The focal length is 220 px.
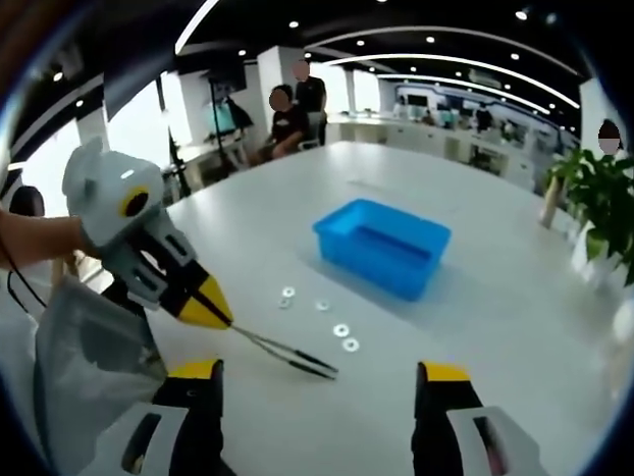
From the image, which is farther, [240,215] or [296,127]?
[296,127]

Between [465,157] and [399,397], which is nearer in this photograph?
[399,397]

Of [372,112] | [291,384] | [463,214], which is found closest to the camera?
[291,384]

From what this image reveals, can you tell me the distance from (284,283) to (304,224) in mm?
155

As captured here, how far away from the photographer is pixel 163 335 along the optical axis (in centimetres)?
22.0

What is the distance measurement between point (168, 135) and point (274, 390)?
3.065 feet

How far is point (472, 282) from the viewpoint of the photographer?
9.99 inches

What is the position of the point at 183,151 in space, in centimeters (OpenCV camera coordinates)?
(-186.9, -127.2, 247.0)

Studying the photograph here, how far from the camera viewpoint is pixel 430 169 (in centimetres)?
68.7

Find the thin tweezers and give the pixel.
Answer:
(308, 357)

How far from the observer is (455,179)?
1.984 feet

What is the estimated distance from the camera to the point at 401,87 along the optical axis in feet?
13.94

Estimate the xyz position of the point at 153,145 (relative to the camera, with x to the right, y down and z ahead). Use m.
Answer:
(-0.671, -0.403, 0.644)

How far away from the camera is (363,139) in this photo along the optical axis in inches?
119.65

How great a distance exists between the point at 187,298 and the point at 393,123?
2.74 metres

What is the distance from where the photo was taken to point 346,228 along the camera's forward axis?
359 millimetres

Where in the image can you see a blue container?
(382,246)

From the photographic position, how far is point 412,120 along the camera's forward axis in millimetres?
3852

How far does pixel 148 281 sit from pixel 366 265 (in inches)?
9.78
